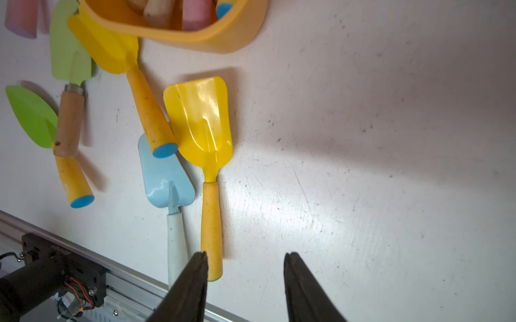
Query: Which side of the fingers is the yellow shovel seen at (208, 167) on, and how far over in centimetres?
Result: Left by 4.9 centimetres
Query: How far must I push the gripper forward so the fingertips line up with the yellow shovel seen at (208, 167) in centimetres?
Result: 11.9 centimetres
